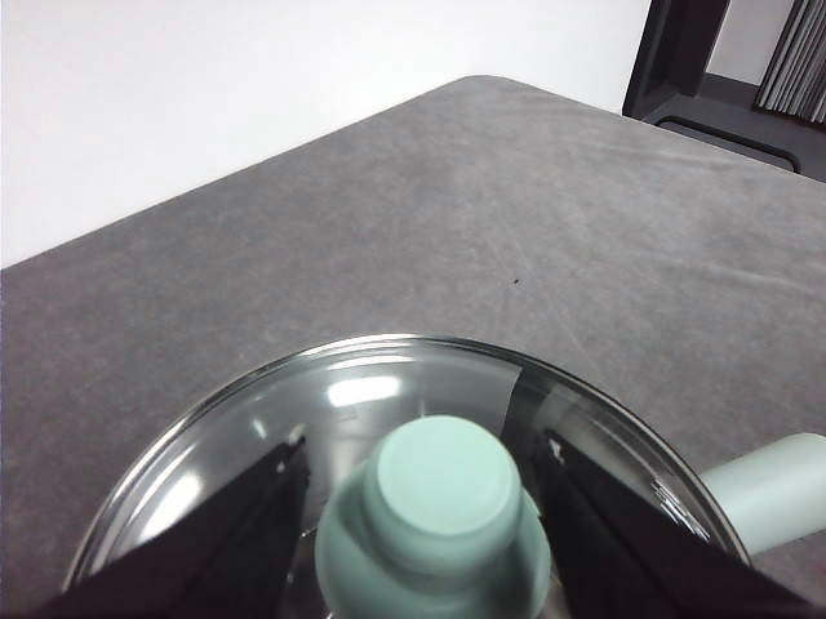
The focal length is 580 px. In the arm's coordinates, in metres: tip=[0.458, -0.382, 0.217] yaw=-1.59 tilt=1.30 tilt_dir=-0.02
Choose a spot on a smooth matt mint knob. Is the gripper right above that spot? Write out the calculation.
Smooth matt mint knob: at (438, 515)
Spot straight below the gripper: (427, 450)
Error right in the picture ≈ 0.001 m
Error up in the picture ≈ -0.021 m
Picture right, in the arm's axes = (cos(yaw), sin(yaw)) = (cos(-1.59), sin(-1.59)) = (-0.019, -1.000)
Picture up, in the arm's axes = (-sin(yaw), cos(yaw)) = (1.000, -0.019)
Move = error right × picture right + error up × picture up = 0.001 × (-0.019, -1.000) + (-0.021) × (1.000, -0.019) = (-0.021, -0.001) m
Target = tip + move = (0.458, -0.382) + (-0.021, -0.001) = (0.437, -0.383) m
Length of the move = √((-0.021)² + (-0.001)²) = 0.021 m
Lined up (within 0.02 m)? 0.021 ≥ 0.02, so no
